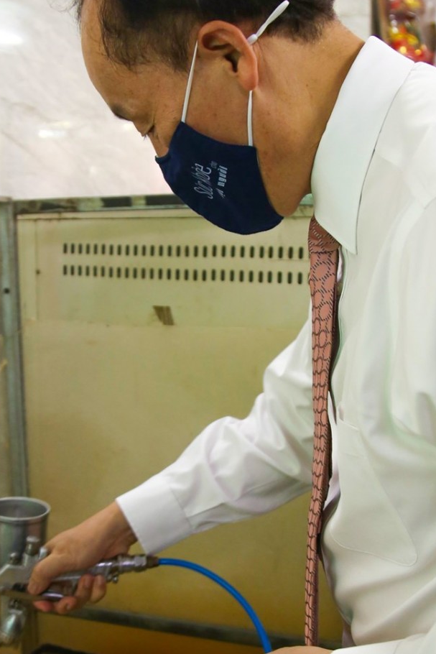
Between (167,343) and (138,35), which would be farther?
(167,343)

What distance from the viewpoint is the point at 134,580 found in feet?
5.61

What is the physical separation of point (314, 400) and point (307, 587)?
23 centimetres

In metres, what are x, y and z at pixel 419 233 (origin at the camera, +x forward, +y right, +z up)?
(0.74, 0.17, 0.08)

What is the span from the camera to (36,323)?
1.78 meters

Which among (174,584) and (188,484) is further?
(174,584)

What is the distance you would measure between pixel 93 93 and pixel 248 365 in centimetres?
86

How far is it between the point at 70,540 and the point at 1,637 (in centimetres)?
18

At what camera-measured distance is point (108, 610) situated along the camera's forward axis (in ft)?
5.47

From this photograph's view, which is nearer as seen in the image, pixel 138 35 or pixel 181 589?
pixel 138 35

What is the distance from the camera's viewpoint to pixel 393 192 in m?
0.81

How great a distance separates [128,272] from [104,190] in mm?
567

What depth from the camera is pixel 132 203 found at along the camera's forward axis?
5.27 feet

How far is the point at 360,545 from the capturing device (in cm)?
92

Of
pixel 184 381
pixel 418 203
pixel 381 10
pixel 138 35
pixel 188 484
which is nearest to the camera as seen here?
pixel 418 203

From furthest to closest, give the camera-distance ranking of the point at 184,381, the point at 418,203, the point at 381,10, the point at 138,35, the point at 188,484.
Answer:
1. the point at 381,10
2. the point at 184,381
3. the point at 188,484
4. the point at 138,35
5. the point at 418,203

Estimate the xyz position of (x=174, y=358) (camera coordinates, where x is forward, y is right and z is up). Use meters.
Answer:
(1.65, -0.08, -0.06)

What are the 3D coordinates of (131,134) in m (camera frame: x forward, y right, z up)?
(2.27, -0.22, 0.48)

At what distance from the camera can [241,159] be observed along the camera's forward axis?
3.06 ft

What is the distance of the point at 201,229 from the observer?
5.19ft

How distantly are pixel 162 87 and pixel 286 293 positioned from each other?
26.4 inches

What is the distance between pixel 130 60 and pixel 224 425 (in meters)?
0.59

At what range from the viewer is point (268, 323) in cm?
156
